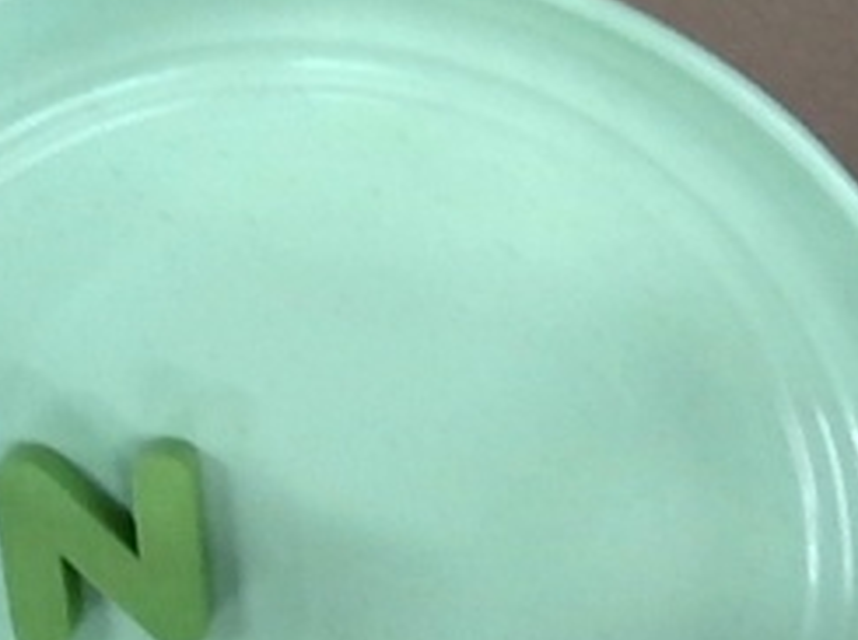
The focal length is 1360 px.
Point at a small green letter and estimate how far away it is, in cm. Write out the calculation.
Location: (68, 536)
Edge pixels: (0, 550), (203, 540)
Span in the image = √((203 − 0)² + (550 − 540)²) = 203 px
Physical span ≈ 3.0 cm
Depth = focal length × physical span ÷ span in the image = 1360 × 3.0 ÷ 203 = 20.1 cm
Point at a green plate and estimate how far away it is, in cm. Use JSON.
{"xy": [565, 382], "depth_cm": 19.9}
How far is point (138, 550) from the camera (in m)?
0.20
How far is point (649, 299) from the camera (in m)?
0.19
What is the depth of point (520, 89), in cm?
17.6
